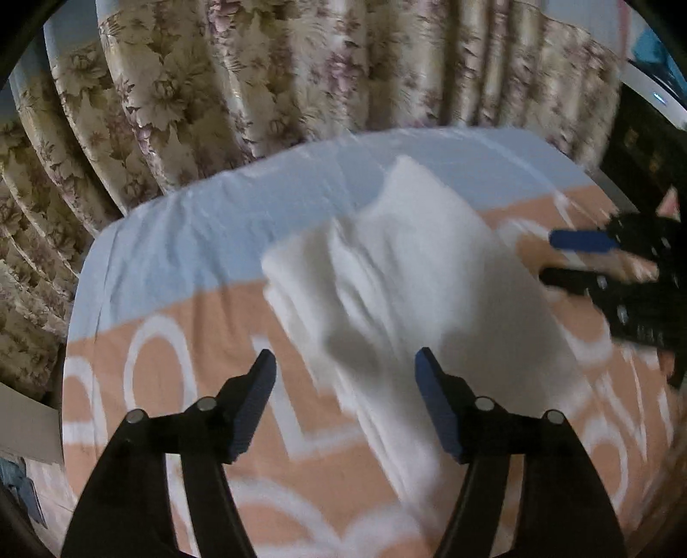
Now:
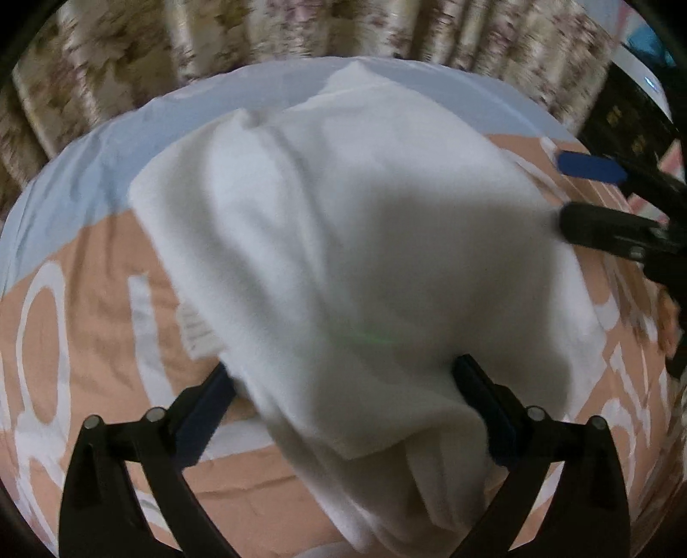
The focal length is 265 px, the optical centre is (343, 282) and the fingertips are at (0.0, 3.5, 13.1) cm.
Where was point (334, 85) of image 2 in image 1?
[389, 189]
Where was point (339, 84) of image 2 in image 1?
[393, 190]
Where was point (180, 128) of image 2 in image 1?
[264, 210]
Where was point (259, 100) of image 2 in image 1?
[324, 184]
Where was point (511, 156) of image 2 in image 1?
[518, 230]
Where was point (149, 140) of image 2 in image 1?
[238, 219]
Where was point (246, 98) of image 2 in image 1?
[313, 182]
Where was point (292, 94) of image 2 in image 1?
[351, 180]
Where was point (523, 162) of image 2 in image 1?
[533, 226]
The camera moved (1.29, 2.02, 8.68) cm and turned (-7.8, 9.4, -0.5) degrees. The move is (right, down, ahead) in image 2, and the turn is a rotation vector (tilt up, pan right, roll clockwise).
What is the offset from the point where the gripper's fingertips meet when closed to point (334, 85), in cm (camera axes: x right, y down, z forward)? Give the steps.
Match in image 1: (389, 189)
Lens distortion: too large to triangulate
Estimated depth ≈ 17.3 cm
Right of the camera ≈ -0.8 cm
Down from the camera ≈ -16.2 cm
Offset = (right, down, depth) - fingertips = (-0.8, -16.2, 17.3) - (0.0, 3.5, 13.1) = (-0.8, -19.7, 4.2) cm
Would the fingertips close on that exact spot? no
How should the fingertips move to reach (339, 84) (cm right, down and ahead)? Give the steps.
Match in image 1: (393, 190)
Lens distortion: too large to triangulate
Estimated depth ≈ 17.0 cm
Right of the camera ≈ -0.3 cm
Down from the camera ≈ -16.0 cm
Offset = (right, down, depth) - fingertips = (-0.3, -16.0, 17.0) - (0.0, 3.5, 13.1) = (-0.3, -19.5, 3.9) cm
Would the fingertips close on that exact spot? no
